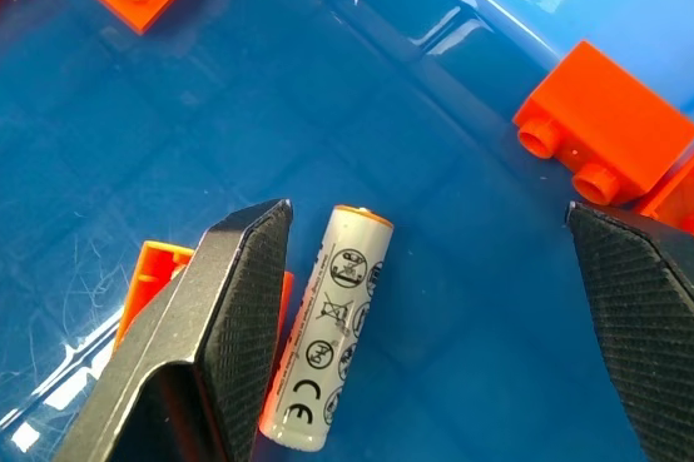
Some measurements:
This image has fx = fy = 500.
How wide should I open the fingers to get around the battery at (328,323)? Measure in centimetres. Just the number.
1.4
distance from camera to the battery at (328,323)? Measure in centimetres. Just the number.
10.1
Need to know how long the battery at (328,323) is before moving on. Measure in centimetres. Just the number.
5.0
